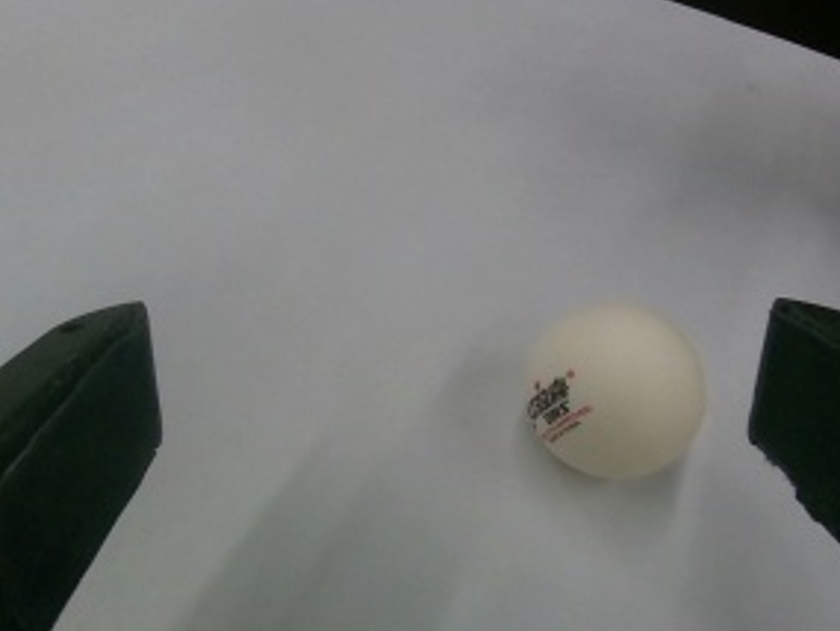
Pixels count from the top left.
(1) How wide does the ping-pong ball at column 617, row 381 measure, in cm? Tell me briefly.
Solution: To grasp the ping-pong ball at column 617, row 381, the gripper must open about 3.7cm.
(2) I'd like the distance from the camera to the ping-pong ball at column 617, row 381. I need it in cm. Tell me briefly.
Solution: From the lens, the ping-pong ball at column 617, row 381 is about 13.3cm away.
